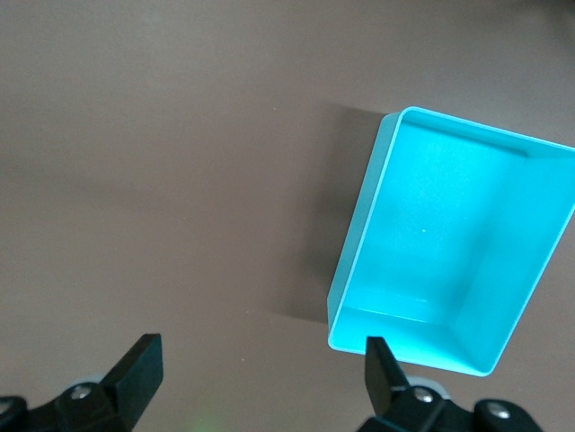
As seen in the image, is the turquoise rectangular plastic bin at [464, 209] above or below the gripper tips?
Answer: Above
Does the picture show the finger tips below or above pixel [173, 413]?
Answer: Above
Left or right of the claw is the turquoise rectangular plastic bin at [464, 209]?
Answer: Right
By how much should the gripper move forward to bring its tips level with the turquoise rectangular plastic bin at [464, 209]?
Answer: 0.355 meters
